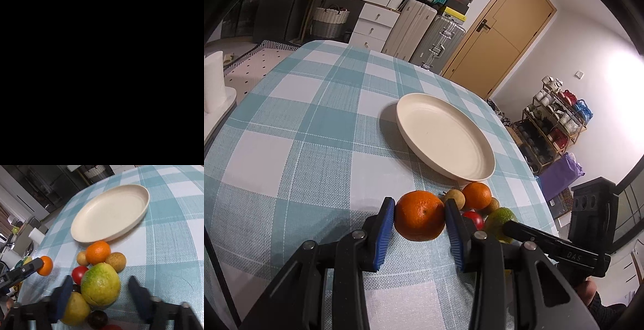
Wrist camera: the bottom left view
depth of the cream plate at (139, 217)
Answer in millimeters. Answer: approx. 168 millimeters
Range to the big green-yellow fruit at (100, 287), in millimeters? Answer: approx. 111 millimeters
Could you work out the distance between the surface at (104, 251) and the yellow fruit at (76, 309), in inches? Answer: approx. 3.6 inches
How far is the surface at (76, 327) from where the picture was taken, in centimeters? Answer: approx. 13.4 centimeters
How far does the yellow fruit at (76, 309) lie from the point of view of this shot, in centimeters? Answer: approx. 10.9 centimeters
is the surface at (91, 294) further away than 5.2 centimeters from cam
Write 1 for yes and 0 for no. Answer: 1
